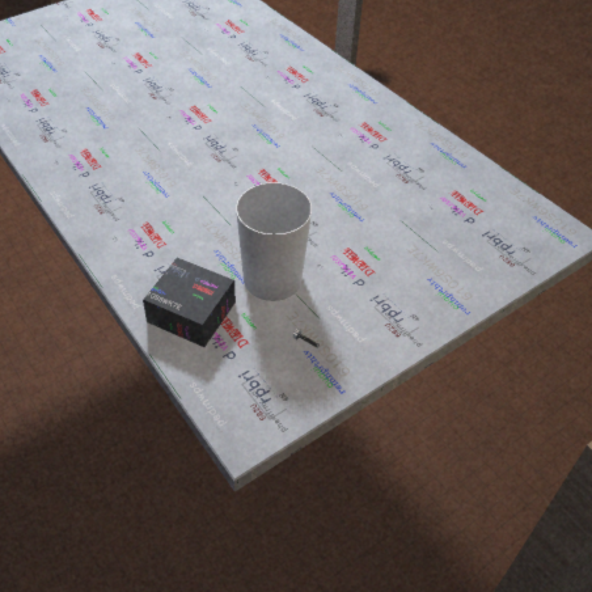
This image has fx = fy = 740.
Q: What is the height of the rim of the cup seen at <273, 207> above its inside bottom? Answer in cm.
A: 13.4
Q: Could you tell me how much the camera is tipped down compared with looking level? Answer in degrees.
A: 50
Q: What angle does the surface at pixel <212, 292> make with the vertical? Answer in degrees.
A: 90
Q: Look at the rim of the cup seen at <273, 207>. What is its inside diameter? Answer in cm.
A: 9.6
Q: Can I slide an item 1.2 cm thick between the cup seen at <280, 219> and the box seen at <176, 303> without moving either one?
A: yes
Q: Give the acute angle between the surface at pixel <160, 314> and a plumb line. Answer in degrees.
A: 1
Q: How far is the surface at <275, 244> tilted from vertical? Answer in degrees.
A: 3
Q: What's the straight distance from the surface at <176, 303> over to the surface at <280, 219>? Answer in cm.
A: 19.1
